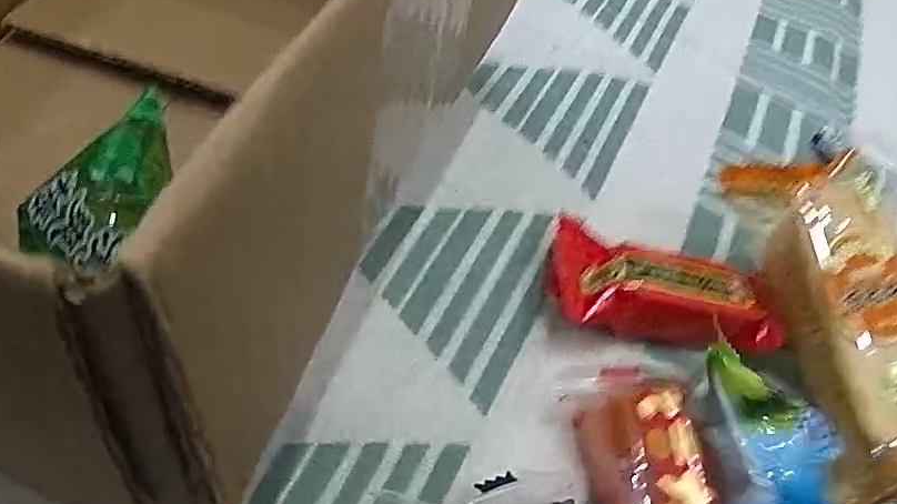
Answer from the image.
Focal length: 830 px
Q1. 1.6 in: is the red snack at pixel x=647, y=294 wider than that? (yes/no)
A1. no

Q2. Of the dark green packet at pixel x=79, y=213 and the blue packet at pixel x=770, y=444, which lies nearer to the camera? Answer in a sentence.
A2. Between the dark green packet at pixel x=79, y=213 and the blue packet at pixel x=770, y=444, the one closer to the camera is the dark green packet.

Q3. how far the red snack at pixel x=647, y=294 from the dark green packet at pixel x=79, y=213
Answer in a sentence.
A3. The red snack at pixel x=647, y=294 and the dark green packet at pixel x=79, y=213 are 5.3 in apart.

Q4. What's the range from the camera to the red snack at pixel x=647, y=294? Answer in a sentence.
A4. The red snack at pixel x=647, y=294 is at a depth of 8.1 in.

